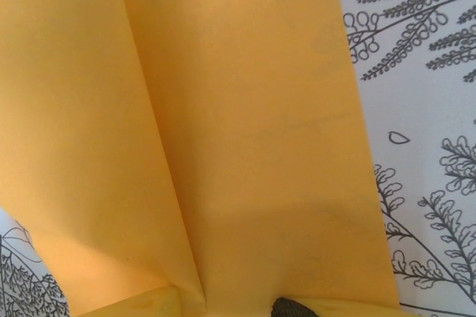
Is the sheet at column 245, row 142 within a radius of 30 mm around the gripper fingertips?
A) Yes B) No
B
